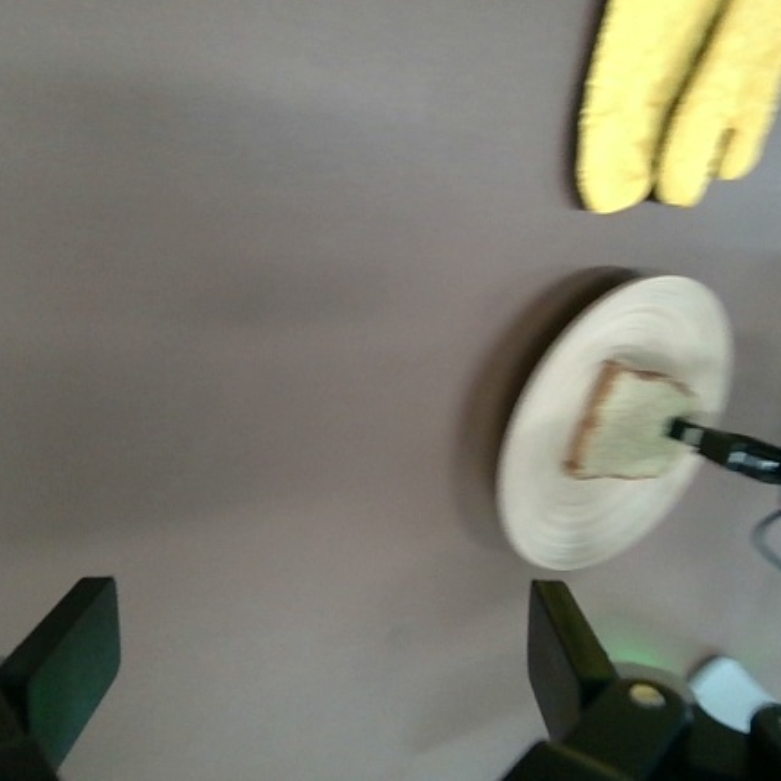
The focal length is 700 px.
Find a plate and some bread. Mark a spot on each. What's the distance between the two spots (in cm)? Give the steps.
Plate: pixel (659, 323), depth ≈ 66.8 cm
Bread: pixel (619, 438), depth ≈ 69.3 cm
Offset across the image ≈ 11.7 cm
Depth offset = 69.3 − 66.8 = 2.5 cm
Total distance = √(offset across the image² + depth offset²) = √(11.7² + 2.5²) = 12.0 cm
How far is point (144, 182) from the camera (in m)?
0.388
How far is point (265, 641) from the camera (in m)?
0.556
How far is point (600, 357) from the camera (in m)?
0.646
